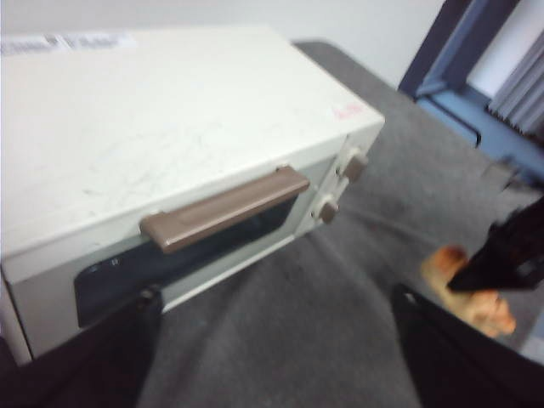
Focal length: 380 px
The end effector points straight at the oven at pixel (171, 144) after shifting 3.1 inches left and 0.6 inches up.
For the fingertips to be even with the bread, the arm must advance 9.9 inches.
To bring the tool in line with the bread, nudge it right.
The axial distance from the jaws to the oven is 6.6 inches.
